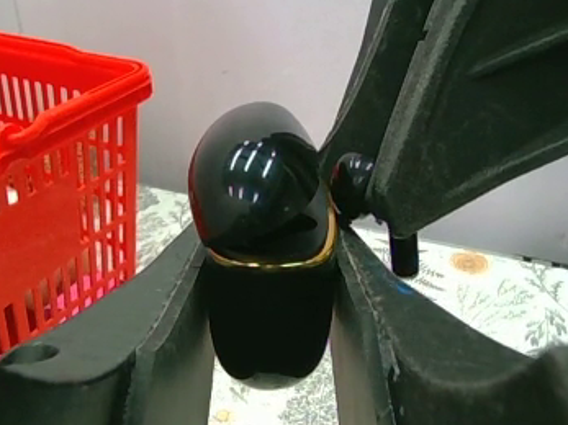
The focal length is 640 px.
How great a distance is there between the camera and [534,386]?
1.46 inches

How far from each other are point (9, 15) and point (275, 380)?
0.825 m

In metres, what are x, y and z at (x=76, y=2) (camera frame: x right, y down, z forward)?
(-0.260, -0.263, 0.780)

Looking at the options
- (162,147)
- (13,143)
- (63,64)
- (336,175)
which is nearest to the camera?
(336,175)

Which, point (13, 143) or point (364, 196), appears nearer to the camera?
point (364, 196)

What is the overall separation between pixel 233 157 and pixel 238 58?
65.7 centimetres

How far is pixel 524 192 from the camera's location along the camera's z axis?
705 millimetres

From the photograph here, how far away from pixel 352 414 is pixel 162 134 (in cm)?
77.5

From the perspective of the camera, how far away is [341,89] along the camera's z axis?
71.2cm

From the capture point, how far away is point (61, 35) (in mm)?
815

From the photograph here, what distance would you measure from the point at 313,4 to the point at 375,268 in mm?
607

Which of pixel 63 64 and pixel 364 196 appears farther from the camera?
pixel 63 64

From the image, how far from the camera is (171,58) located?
772 millimetres

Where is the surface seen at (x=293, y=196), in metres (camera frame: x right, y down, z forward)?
(0.002, -0.003, 0.106)

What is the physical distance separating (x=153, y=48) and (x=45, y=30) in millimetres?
164

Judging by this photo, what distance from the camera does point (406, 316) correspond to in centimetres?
9.1

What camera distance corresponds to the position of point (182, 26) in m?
0.744

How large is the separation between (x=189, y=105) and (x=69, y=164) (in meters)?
0.345

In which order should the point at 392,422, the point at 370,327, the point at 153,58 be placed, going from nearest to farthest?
the point at 392,422 → the point at 370,327 → the point at 153,58

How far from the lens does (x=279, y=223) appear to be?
104 mm

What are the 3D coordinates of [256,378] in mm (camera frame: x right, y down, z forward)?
(-5, 30, 120)

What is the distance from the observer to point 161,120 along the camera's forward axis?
2.712 feet

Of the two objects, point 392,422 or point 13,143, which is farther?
point 13,143
